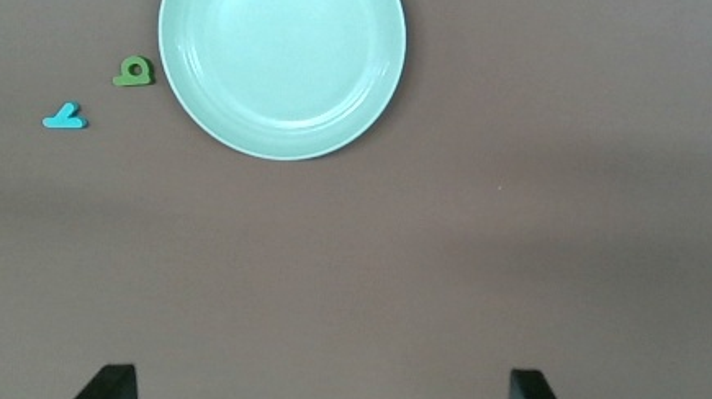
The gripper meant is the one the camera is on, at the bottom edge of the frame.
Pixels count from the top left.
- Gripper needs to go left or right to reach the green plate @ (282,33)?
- Left.
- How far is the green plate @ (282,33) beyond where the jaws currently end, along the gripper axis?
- 381 mm.
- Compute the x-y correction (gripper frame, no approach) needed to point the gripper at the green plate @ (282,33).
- Left by 59 mm, then up by 116 mm.
